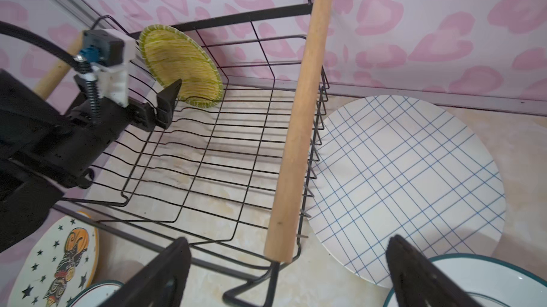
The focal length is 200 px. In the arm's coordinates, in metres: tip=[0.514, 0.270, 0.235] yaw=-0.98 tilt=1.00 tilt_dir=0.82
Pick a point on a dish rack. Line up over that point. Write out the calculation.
Dish rack: at (187, 179)
Spot straight below the gripper: (336, 248)
Error right in the picture ≈ -0.283 m
Error up in the picture ≈ 0.118 m
Picture right, in the arm's axes = (cos(yaw), sin(yaw)) = (cos(-0.98), sin(-0.98)) = (0.557, -0.830)
Picture up, in the arm's axes = (-sin(yaw), cos(yaw)) = (0.830, 0.557)
Move = error right × picture right + error up × picture up = -0.283 × (0.557, -0.830) + 0.118 × (0.830, 0.557) = (-0.060, 0.301) m
Goal = tip + move = (0.514, 0.270) + (-0.060, 0.301) = (0.454, 0.571) m
Length of the move = √((-0.060)² + 0.301²) = 0.307 m
Lined up already (within 0.02 m)? 0.307 ≥ 0.02, so no
